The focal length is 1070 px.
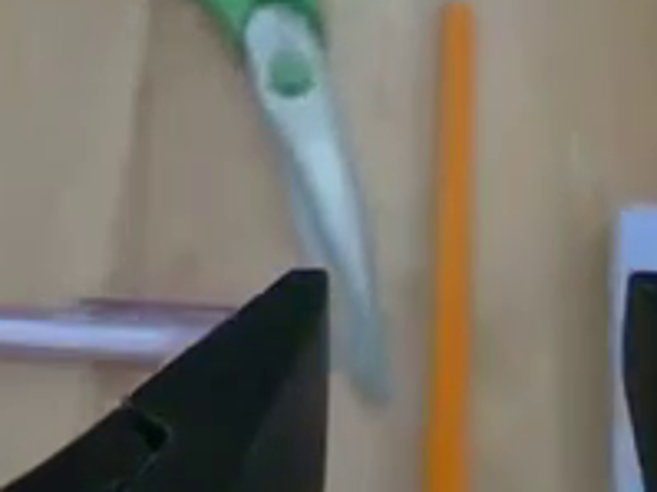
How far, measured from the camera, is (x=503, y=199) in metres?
0.232

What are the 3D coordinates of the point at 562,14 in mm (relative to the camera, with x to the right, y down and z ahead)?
(57, -56, 254)

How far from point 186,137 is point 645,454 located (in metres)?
0.171

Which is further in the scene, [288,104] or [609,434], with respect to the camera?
[288,104]

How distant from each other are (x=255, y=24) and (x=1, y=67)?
6.6 cm

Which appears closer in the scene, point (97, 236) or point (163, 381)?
point (163, 381)

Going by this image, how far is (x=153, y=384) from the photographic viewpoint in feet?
0.262

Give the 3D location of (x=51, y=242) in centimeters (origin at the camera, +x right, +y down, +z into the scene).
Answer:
(-6.1, -0.1, 24.3)

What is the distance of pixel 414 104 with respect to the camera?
0.248 meters

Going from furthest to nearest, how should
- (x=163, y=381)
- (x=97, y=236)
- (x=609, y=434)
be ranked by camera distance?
(x=97, y=236) > (x=609, y=434) > (x=163, y=381)

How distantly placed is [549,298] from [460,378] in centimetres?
2.5

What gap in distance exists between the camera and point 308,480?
0.091 m

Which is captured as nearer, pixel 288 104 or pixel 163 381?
pixel 163 381

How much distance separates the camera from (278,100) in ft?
0.824

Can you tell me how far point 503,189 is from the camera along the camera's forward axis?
233mm

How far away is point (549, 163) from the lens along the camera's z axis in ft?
0.768

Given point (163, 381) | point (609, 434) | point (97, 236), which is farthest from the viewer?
point (97, 236)

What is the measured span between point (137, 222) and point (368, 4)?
79 mm

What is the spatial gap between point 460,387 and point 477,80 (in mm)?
76

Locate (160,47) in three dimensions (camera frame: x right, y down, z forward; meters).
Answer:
(-0.042, -0.050, 0.267)

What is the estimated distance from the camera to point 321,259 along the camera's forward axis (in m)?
0.230

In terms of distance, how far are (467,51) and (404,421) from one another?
0.300 feet

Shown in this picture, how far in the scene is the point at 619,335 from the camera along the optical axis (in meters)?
0.209
